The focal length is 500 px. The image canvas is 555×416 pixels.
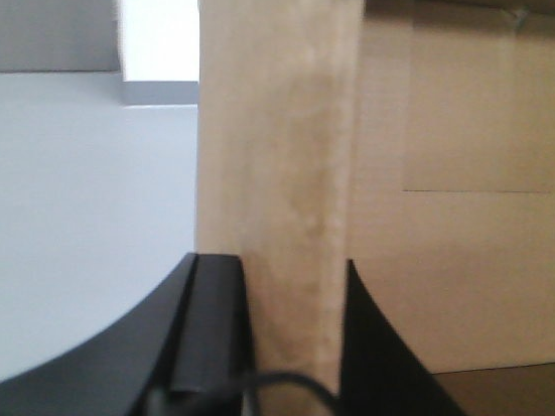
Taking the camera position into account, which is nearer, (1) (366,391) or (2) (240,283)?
(1) (366,391)

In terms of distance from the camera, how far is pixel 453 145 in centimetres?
35.0

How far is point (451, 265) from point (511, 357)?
0.08 meters

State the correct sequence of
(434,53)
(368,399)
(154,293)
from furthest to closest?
(434,53), (154,293), (368,399)

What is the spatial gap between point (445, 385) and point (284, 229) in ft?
1.00

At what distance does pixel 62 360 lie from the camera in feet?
0.23

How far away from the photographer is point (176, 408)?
2.69 inches

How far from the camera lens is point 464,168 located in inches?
14.03

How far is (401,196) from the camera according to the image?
1.140 feet

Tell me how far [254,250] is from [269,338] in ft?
0.07

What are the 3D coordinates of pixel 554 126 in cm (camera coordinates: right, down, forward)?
(20.6, -6.1, 37.7)

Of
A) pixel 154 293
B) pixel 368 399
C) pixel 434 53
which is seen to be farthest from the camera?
pixel 434 53

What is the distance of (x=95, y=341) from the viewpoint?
0.245 ft

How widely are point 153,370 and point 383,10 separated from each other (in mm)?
314

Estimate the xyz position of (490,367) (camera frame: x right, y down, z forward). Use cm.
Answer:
(15.0, 11.2, 36.5)

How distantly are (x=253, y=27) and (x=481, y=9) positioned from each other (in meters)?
0.29

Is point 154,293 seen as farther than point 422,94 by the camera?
No

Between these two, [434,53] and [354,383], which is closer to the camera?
[354,383]

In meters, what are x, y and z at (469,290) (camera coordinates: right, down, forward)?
(0.134, 0.057, 0.356)

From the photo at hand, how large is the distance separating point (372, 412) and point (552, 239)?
0.36 metres

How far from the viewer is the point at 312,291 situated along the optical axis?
75 millimetres

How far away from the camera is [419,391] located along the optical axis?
71 mm

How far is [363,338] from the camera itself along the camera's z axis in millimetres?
82
